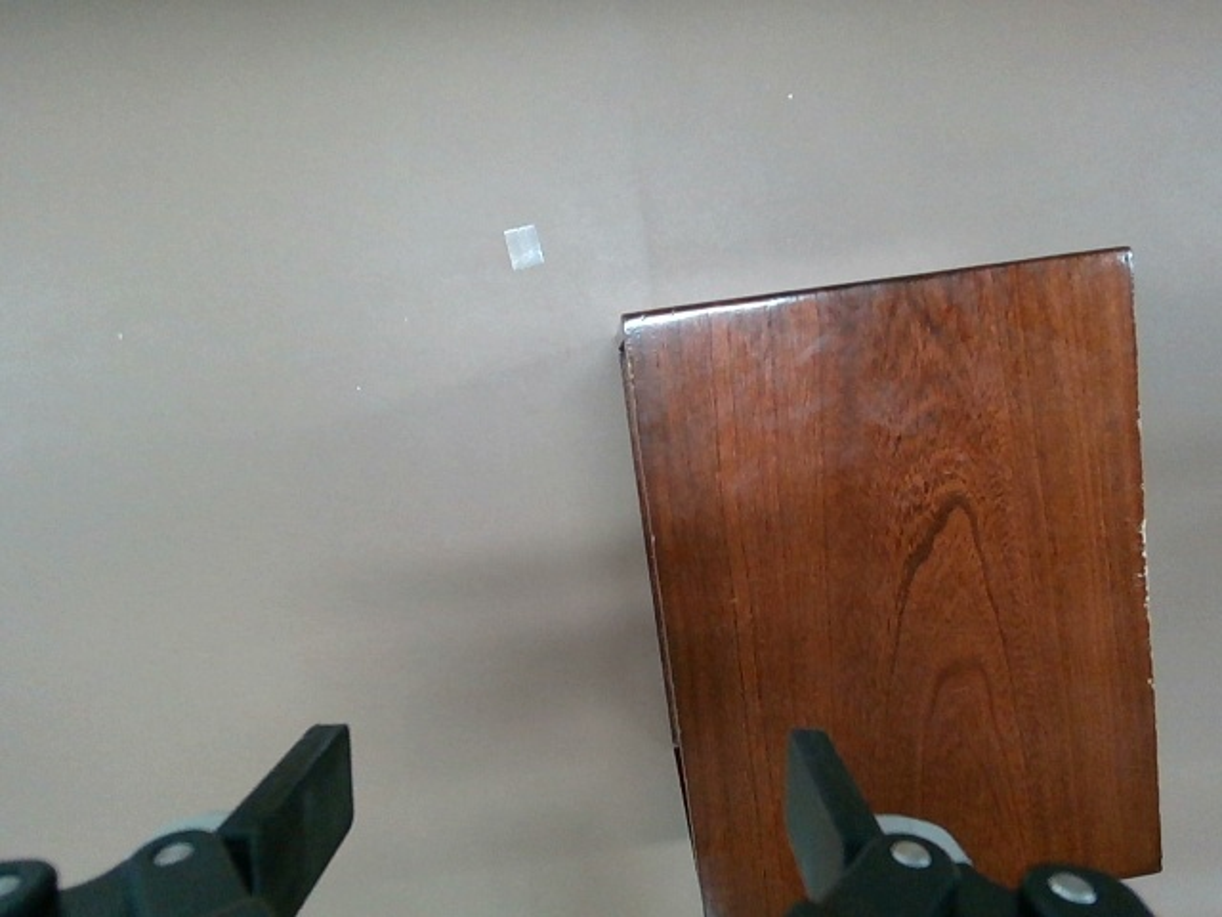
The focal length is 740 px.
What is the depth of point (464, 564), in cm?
58.7
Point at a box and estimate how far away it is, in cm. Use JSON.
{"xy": [898, 553], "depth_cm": 37.9}
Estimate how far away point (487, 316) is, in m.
0.56
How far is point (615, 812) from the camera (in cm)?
61.5
